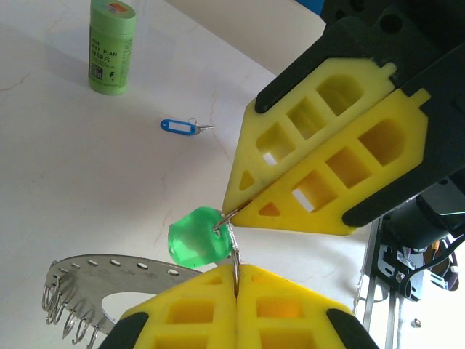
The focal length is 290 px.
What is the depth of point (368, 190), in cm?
7.7
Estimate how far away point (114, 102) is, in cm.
38.4
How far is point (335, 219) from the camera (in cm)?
8.1
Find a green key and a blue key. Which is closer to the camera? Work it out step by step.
Green key: at (192, 238), depth ≈ 10.3 cm
Blue key: at (179, 127), depth ≈ 39.7 cm
Depths: 10.3 < 39.7
Closer to the camera: green key
